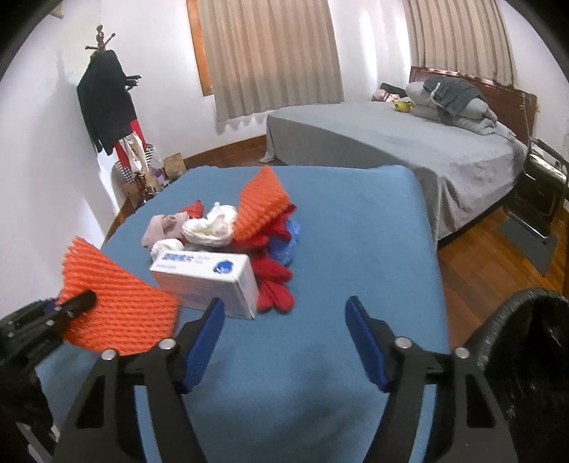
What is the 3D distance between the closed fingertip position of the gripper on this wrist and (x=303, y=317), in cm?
7.4

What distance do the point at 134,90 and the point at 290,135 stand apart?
181.8cm

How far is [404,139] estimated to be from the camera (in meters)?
0.709

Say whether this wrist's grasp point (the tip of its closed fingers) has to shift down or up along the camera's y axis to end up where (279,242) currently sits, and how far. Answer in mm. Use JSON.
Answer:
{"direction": "up", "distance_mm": 37}

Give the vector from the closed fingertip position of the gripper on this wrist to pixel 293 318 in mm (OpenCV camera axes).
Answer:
(7, 34, 65)

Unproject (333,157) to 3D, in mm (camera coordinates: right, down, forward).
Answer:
(255, -452, 1078)

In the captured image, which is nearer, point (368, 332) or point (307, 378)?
point (368, 332)

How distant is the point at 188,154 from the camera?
86.02 inches

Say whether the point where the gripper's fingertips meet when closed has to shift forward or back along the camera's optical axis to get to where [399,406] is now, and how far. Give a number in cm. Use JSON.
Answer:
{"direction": "back", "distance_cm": 8.7}

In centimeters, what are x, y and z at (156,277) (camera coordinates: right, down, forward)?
(-13.0, 3.6, 19.1)

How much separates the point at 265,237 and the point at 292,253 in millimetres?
46

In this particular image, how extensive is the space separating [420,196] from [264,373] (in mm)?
384

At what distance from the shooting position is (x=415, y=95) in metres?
1.279

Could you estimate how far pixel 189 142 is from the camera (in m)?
2.112

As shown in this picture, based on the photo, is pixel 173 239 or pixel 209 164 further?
pixel 209 164

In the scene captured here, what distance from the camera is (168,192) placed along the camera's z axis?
50.5cm

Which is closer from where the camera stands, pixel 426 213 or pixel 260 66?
pixel 426 213

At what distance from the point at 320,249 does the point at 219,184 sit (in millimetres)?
310

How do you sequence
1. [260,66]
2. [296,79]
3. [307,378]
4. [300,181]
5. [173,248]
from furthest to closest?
[296,79] > [260,66] > [300,181] > [173,248] > [307,378]

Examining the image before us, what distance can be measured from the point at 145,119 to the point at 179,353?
260.6 centimetres

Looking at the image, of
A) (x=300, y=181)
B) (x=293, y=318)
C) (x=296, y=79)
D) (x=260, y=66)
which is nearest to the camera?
(x=293, y=318)

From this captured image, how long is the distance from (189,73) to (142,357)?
102.30 inches

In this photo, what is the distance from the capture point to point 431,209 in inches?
23.51

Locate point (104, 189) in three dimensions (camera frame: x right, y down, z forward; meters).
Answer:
(-1.397, -0.411, 1.218)

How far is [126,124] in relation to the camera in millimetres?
986

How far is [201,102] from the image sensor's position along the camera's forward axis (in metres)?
1.893

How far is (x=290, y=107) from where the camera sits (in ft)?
5.718
